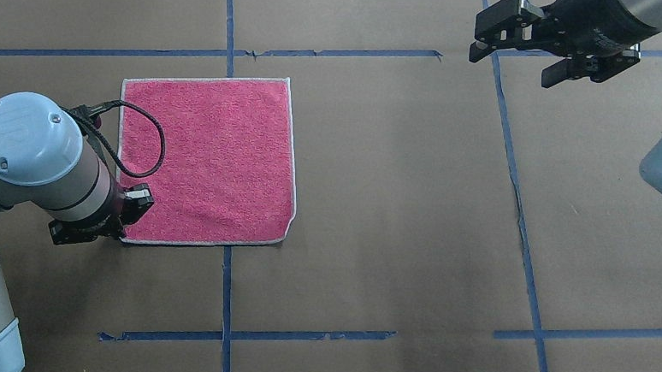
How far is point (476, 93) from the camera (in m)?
0.88
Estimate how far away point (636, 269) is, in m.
0.79
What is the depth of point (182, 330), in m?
0.76
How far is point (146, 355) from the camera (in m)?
0.74
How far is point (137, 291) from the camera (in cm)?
77.6
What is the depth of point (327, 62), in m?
0.89
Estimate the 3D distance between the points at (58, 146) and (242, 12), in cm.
50.1
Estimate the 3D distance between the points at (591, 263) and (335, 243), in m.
0.34
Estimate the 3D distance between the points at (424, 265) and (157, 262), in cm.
35.2
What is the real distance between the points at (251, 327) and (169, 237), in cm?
15.6
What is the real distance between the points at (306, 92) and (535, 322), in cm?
42.6
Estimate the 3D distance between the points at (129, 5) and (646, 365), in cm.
85.7
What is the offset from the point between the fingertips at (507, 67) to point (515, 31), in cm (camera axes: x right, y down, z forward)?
-2.2, -2.9, -6.6
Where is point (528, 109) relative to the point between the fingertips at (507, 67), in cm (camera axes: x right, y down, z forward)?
11.9, 4.2, 20.2
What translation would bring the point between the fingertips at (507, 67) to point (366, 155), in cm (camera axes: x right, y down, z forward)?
-11.9, 10.7, 18.0
